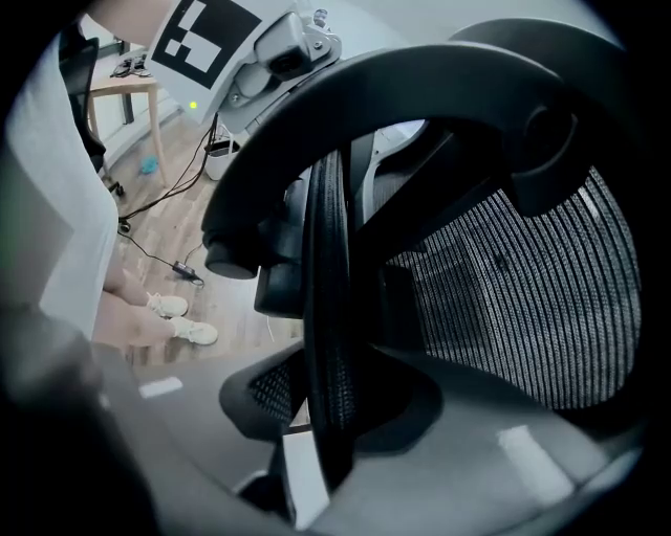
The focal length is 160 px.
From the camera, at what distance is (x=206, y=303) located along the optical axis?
2.300 feet

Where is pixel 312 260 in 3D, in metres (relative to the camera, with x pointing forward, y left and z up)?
(0.087, 0.013, 0.003)

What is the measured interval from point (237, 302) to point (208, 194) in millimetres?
817

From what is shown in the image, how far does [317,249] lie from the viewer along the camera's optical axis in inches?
3.48

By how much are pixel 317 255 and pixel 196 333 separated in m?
0.92

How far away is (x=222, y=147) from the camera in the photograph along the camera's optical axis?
915 mm

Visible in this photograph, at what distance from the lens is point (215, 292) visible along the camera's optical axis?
0.75 metres

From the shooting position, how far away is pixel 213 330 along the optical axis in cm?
66.1

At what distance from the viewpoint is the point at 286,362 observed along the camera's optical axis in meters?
0.07

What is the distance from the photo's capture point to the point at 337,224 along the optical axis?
94mm

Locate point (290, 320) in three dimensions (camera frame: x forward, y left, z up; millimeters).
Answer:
(915, 279, -341)

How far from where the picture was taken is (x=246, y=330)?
30.18 inches

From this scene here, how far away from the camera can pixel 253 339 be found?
765 millimetres

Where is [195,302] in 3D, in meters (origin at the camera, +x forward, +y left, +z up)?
(0.671, 0.754, -0.199)
